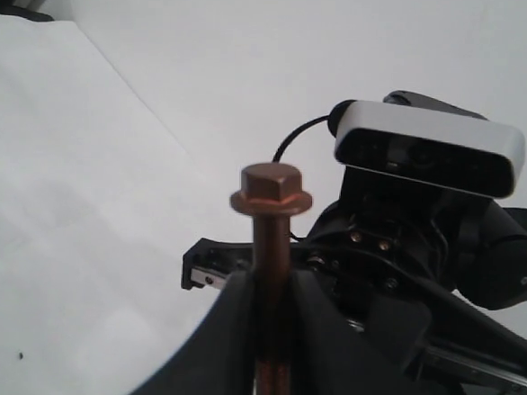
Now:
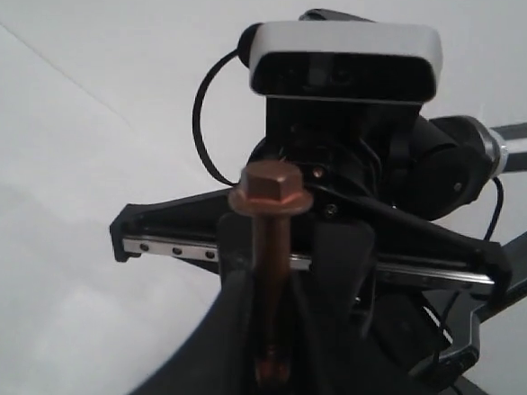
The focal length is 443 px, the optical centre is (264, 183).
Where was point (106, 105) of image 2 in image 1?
[179, 142]
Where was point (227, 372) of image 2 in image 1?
on the gripper
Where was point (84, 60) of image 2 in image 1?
[169, 99]
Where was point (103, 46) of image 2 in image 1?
[189, 89]
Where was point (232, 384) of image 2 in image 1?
on the gripper
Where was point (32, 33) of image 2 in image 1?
[130, 69]
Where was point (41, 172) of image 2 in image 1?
[115, 192]
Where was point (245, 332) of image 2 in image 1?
on the gripper
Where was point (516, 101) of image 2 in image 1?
out of view
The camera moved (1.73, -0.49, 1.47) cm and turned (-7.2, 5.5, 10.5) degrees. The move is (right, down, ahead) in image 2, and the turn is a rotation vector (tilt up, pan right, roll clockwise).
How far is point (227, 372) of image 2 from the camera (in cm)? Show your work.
In image 1: it moves with the camera, so can't triangulate
Depth by eye ≈ 7.2 cm
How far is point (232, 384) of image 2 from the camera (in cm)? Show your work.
In image 1: it moves with the camera, so can't triangulate
Depth by eye ≈ 6.9 cm
